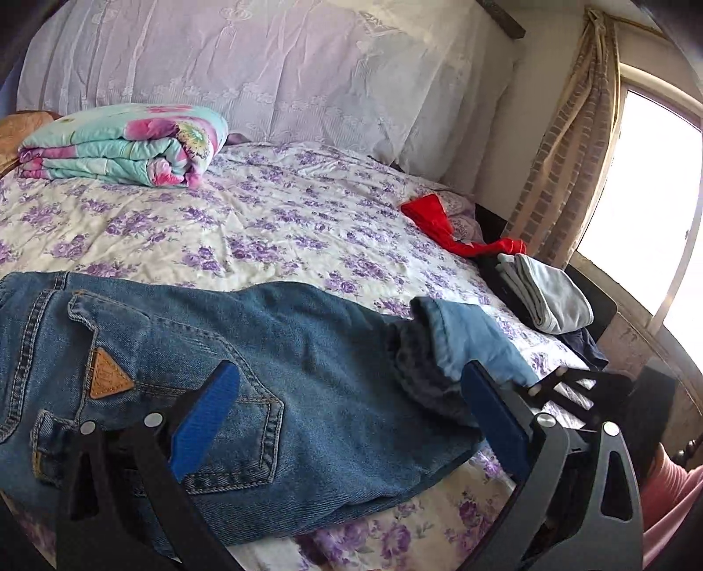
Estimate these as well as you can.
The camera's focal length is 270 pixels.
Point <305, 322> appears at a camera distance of 19cm.
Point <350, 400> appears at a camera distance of 16cm.
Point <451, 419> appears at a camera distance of 17cm.
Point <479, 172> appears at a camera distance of 106cm.
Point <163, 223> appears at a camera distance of 25cm.
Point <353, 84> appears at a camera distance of 68cm.
